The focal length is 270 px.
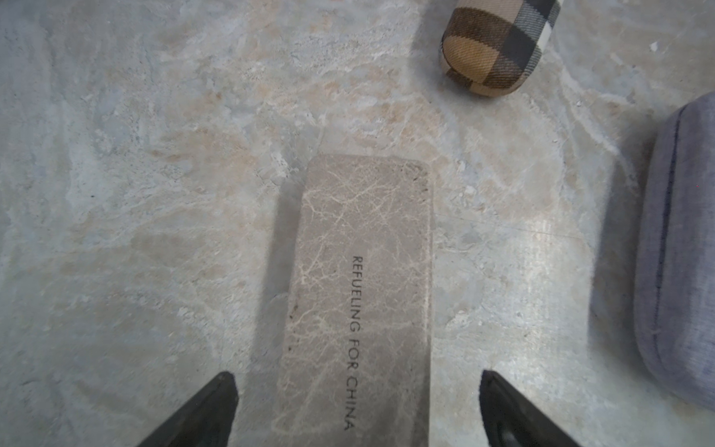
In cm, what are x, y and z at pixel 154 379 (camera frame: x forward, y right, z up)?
(14.4, -11.0, -7.9)

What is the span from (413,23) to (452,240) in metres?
0.15

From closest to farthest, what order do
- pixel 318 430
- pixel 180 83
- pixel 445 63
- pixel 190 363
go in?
pixel 318 430 < pixel 190 363 < pixel 445 63 < pixel 180 83

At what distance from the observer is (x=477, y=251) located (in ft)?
0.52

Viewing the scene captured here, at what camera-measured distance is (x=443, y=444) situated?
0.13 m

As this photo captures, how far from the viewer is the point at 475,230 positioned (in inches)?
6.31

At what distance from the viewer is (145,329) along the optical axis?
5.92 inches

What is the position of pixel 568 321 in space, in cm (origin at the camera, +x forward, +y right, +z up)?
(14.6, 11.7, -5.1)

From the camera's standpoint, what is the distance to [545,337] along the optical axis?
14.5 centimetres

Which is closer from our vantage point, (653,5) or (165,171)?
(165,171)

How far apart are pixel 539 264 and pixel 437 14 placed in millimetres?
180

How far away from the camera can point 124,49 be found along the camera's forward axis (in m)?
0.20

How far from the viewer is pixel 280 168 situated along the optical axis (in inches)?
6.83

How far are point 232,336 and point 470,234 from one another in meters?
0.15

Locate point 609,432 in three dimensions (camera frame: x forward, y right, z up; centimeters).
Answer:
(13.3, 12.8, -9.9)

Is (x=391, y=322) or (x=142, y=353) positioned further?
(x=142, y=353)

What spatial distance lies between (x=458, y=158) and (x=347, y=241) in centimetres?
9.4

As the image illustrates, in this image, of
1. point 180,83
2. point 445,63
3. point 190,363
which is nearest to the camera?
point 190,363

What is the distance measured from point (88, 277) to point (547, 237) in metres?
0.27

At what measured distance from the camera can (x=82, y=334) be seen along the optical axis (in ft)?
0.49

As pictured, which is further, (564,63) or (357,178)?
(564,63)

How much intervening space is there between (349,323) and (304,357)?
2.4 centimetres

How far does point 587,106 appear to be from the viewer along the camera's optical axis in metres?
0.18
